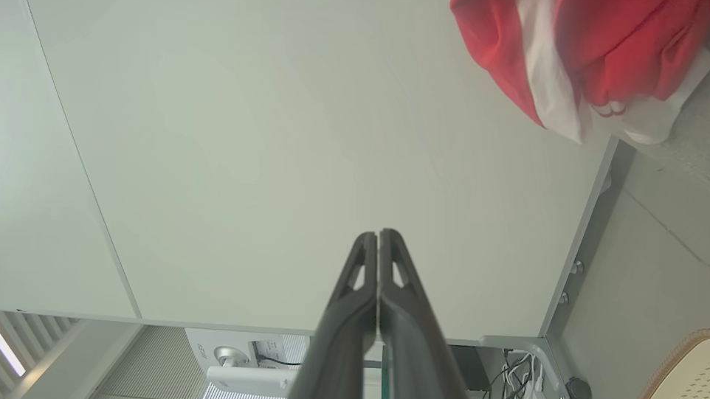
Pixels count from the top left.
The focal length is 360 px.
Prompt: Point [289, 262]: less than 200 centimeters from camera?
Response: Yep.

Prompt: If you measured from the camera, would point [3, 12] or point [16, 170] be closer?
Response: Point [3, 12].

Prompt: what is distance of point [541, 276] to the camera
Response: 90.1 centimeters.

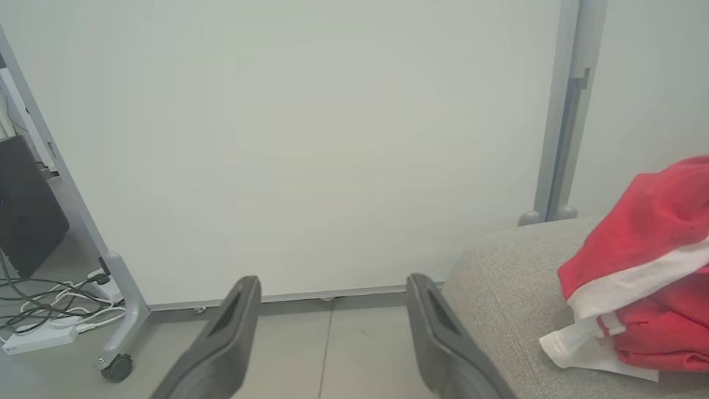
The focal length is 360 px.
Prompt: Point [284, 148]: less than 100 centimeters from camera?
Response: Yep.

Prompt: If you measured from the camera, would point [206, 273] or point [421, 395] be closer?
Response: Point [421, 395].

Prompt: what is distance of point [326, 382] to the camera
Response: 68.7 centimeters.

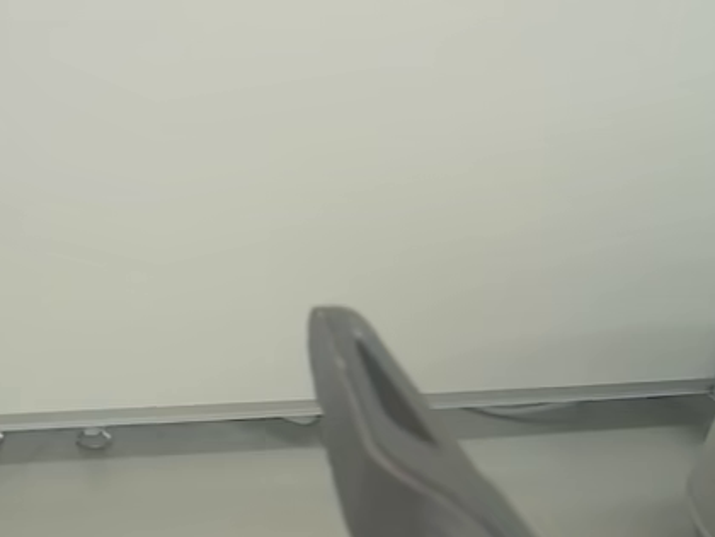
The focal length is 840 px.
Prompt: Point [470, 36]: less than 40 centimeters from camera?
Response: Nope.

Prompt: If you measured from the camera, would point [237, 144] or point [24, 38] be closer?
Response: Point [24, 38].

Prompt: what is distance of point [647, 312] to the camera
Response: 97.5 centimeters.

